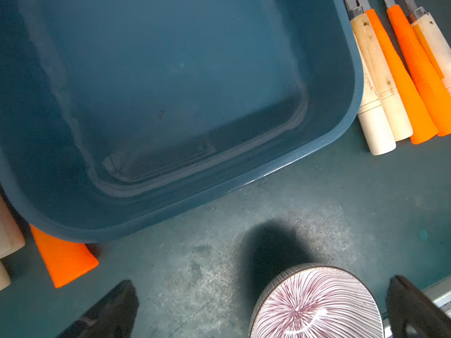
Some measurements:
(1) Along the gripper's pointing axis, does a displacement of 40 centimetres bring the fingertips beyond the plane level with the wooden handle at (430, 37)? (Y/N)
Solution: Y
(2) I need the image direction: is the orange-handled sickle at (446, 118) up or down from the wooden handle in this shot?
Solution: Down
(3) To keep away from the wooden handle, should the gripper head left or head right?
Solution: Left
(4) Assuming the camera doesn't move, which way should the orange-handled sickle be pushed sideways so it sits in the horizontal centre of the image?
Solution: Left
